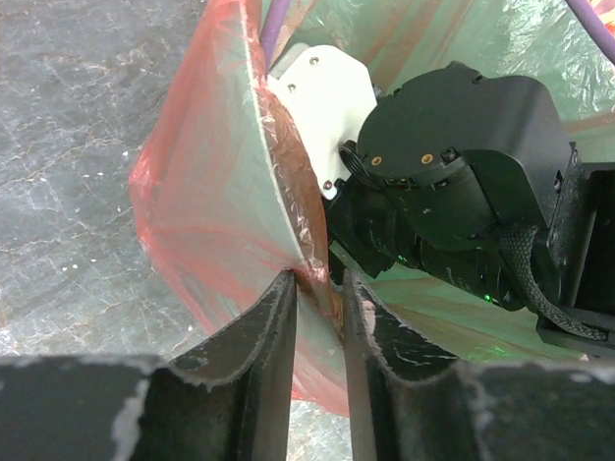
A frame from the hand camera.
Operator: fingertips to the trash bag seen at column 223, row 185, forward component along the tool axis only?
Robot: 30 mm
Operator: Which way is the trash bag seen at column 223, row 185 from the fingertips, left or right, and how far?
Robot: 35 mm left
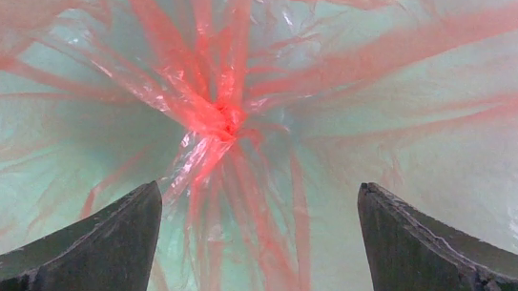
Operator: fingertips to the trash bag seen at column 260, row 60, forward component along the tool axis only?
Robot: 81 mm
